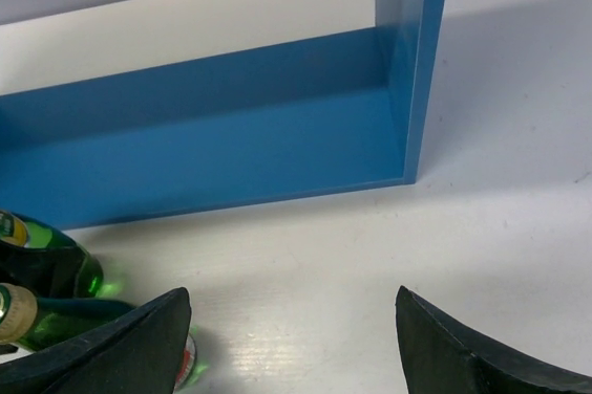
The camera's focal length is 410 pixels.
Relative to my fingertips, how far to the side is the green bottle at (18, 231)?
Left by 20.5 centimetres
Looking at the image, how far left or right of the fingertips is the Perrier bottle at (4, 313)?
Left by 13.6 centimetres
Guess how far the Perrier bottle at (4, 313) is from the lens.
19.2 centimetres
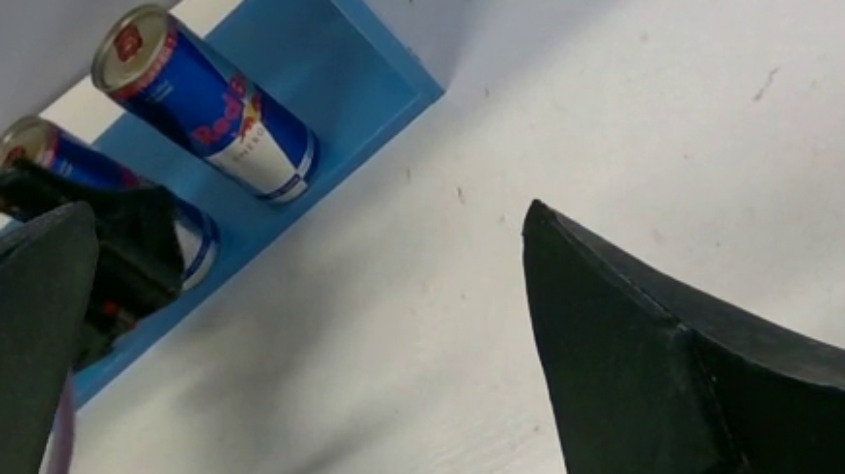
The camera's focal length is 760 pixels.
Relative to my fingertips, how far to the side is the can at (155, 66)?
Left by 8.0 centimetres
Guess how far the can at (155, 66) is from the lens.
36.0 centimetres
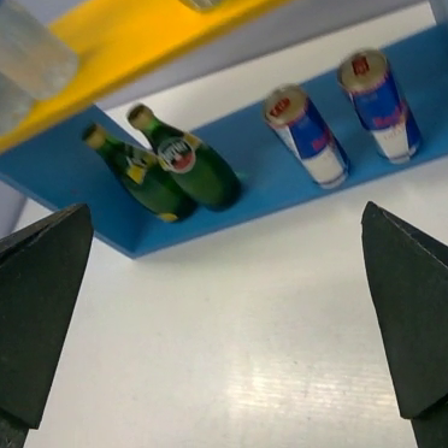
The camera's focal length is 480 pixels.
Relative to my fingertips, how far to the side is the can at (292, 115)?
Right by 5.4 centimetres
Guess how far the can at (292, 115) is from the lens.
47.3 centimetres
